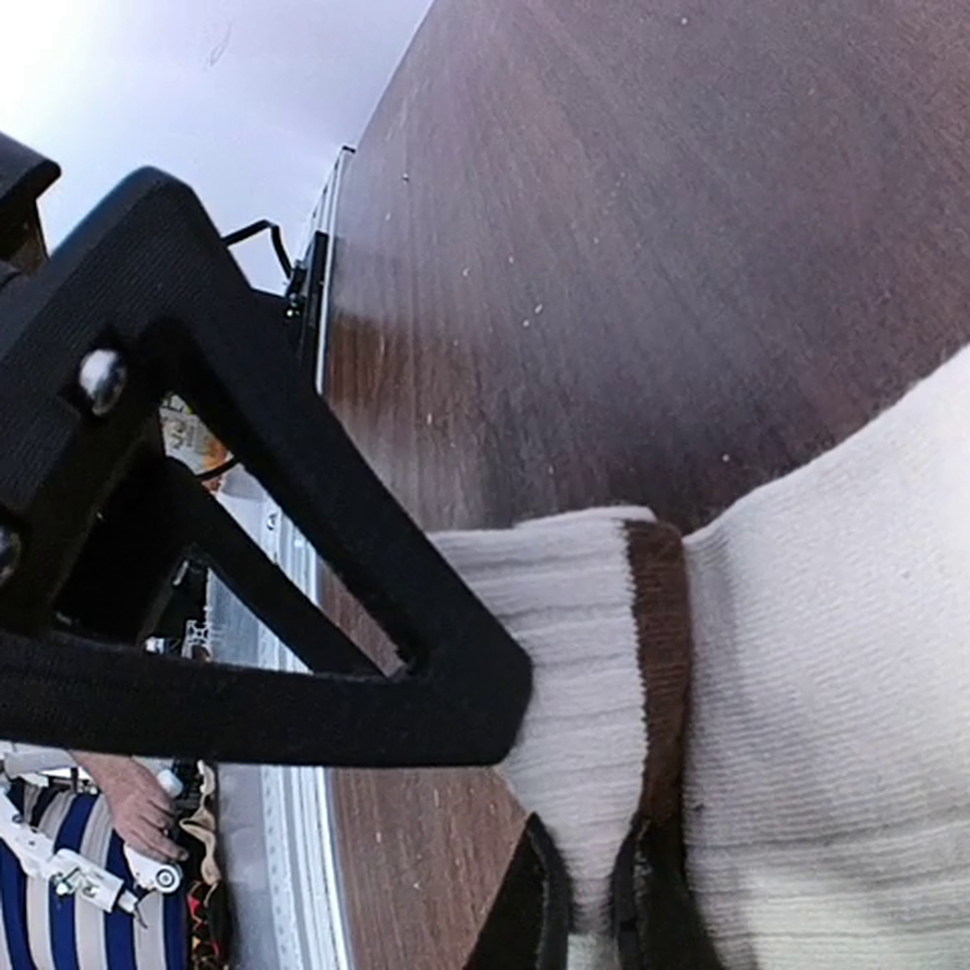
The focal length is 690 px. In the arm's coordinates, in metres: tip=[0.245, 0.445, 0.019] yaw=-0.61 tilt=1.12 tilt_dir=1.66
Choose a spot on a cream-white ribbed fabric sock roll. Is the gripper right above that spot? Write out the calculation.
Cream-white ribbed fabric sock roll: at (952, 766)
Going straight down, the gripper lands at: (654, 837)
Gap right in the image ≈ 0.053 m
Gap up in the image ≈ 0.011 m
Image right, in the arm's axes = (cos(yaw), sin(yaw)) = (cos(-0.61), sin(-0.61)) = (0.820, -0.573)
Image up, in the arm's axes = (-sin(yaw), cos(yaw)) = (0.573, 0.820)
Move = gap right * image right + gap up * image up = 0.053 * (0.820, -0.573) + 0.011 * (0.573, 0.820) = (0.050, -0.021) m
Target = tip + move = (0.245, 0.445) + (0.050, -0.021) = (0.295, 0.424) m
Distance to move = sqrt(0.050^2 + (-0.021)^2) = 0.054 m
Lined up (within 0.02 m)? 0.054 >= 0.02, so no
